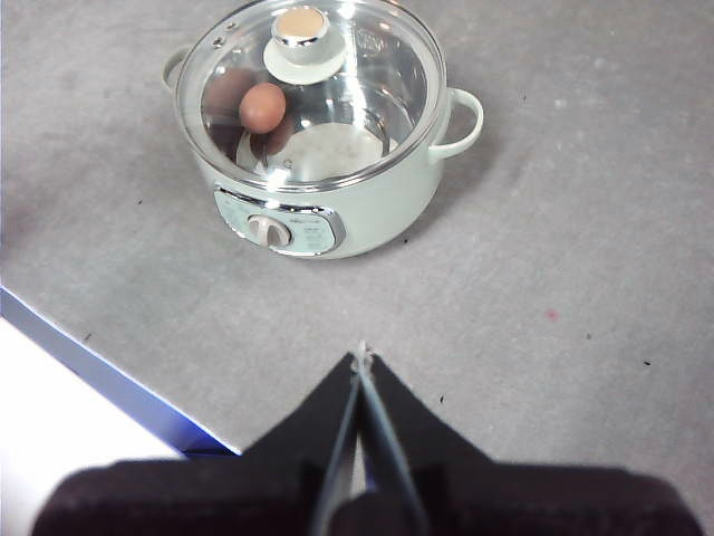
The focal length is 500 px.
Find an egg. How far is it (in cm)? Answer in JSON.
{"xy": [263, 106], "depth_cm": 50.4}
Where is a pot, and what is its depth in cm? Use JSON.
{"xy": [318, 123], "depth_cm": 54.8}
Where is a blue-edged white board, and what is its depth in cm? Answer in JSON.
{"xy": [77, 424], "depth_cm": 46.1}
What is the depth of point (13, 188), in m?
0.581
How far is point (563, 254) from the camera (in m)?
0.501
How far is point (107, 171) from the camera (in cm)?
58.3
